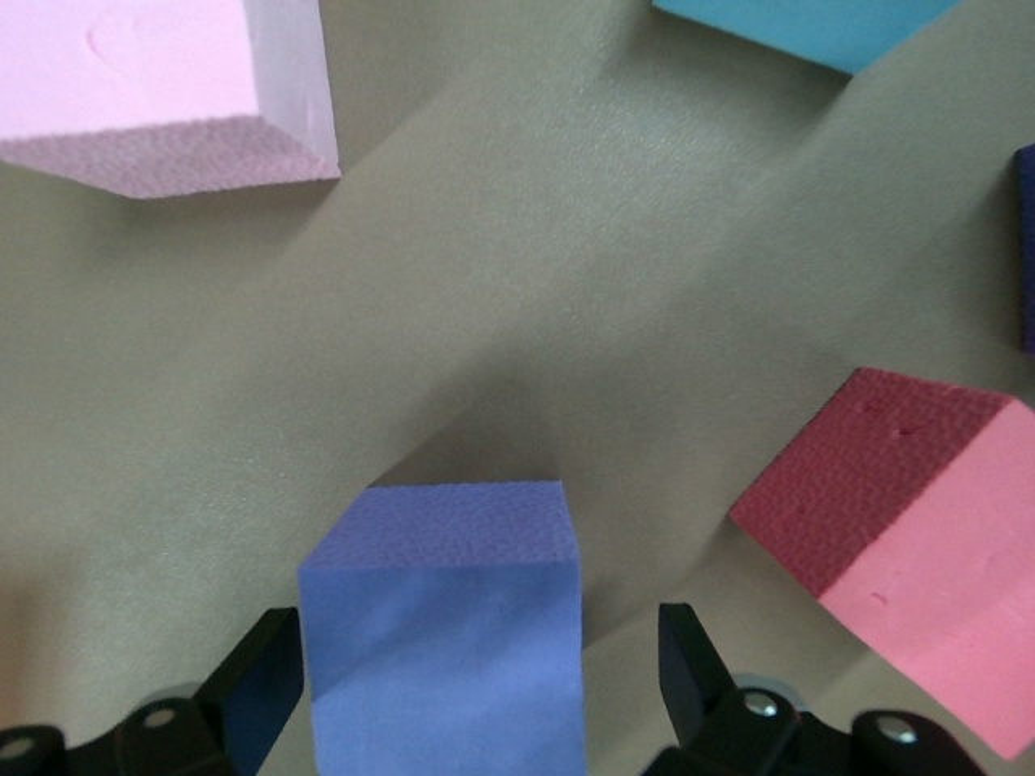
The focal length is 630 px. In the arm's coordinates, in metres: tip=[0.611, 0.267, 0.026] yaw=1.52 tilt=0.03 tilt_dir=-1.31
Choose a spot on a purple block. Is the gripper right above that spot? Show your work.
Purple block: pixel (443, 590)
Where the gripper would land: (480, 618)
Error right in the picture ~ -0.004 m
Error up in the picture ~ 0.022 m
Picture right, in the arm's axes = (cos(yaw), sin(yaw)) = (cos(1.52), sin(1.52)) = (0.051, 0.999)
Picture up, in the arm's axes = (-sin(yaw), cos(yaw)) = (-0.999, 0.051)
Move = error right * picture right + error up * picture up = -0.004 * (0.051, 0.999) + 0.022 * (-0.999, 0.051) = (-0.022, -0.003) m
Goal = tip + move = (0.611, 0.267) + (-0.022, -0.003) = (0.589, 0.264) m
Distance to move = sqrt((-0.022)**2 + (-0.003)**2) = 0.022 m
Lined up (within 0.02 m)? 0.022 >= 0.02, so no
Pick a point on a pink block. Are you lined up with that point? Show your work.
Pink block: pixel (896, 508)
Where the gripper would land: (480, 618)
Error right in the picture ~ 0.093 m
Error up in the picture ~ 0.036 m
Picture right, in the arm's axes = (cos(yaw), sin(yaw)) = (cos(1.52), sin(1.52)) = (0.051, 0.999)
Picture up, in the arm's axes = (-sin(yaw), cos(yaw)) = (-0.999, 0.051)
Move = error right * picture right + error up * picture up = 0.093 * (0.051, 0.999) + 0.036 * (-0.999, 0.051) = (-0.031, 0.095) m
Goal = tip + move = (0.611, 0.267) + (-0.031, 0.095) = (0.580, 0.362) m
Distance to move = sqrt((-0.031)**2 + 0.095**2) = 0.100 m
Lined up (within 0.02 m)? 0.100 >= 0.02, so no
